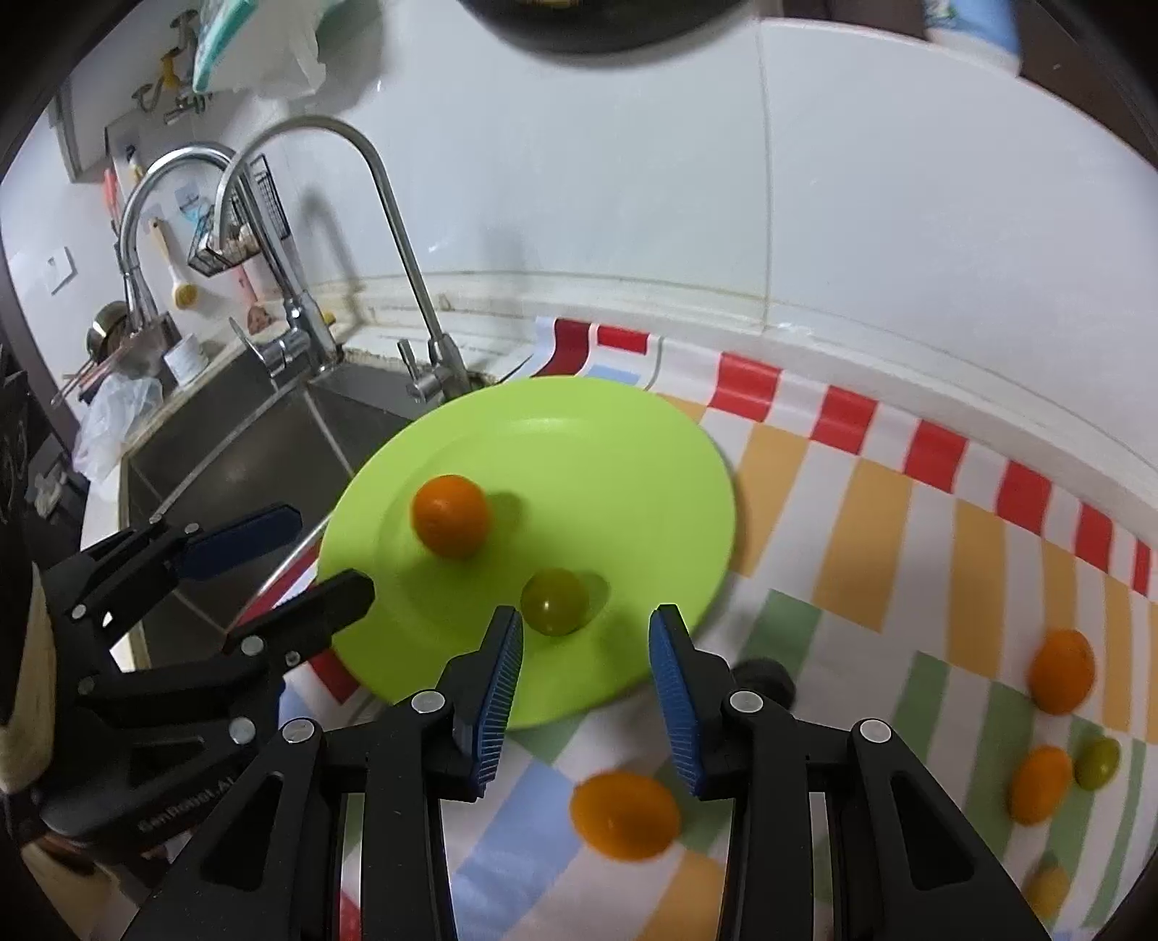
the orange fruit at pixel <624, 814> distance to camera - 0.11 m.
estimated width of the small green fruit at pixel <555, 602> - 0.03 m.
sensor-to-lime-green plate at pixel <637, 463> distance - 0.24 m.
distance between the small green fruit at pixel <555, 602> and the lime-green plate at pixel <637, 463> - 0.10 m.
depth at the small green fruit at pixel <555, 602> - 0.18 m.
